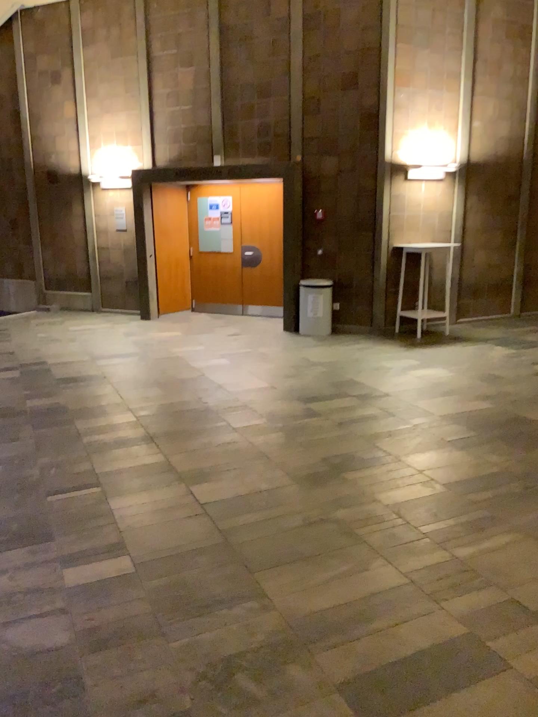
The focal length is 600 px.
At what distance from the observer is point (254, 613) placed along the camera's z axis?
2.36 metres

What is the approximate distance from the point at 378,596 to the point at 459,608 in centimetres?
32

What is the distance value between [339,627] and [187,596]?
64cm

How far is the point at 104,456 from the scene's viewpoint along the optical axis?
393cm

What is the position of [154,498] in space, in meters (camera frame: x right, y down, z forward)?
(-0.64, 0.83, 3.34)

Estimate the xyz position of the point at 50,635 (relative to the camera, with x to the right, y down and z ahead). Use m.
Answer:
(-0.82, 1.07, 2.24)

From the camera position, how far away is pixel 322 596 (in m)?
2.46

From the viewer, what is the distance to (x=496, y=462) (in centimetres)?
379

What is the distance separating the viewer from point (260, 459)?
3.89 m

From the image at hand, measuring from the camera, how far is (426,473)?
3.64 m

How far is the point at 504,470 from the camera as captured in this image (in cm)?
367

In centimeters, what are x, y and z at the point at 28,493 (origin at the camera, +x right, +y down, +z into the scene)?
(-138, 82, 342)

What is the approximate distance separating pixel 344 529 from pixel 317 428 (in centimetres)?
146

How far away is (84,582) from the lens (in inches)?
101

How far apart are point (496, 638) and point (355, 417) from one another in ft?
8.19

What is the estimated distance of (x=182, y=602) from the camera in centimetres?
243

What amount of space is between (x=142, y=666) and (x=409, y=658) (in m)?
0.94
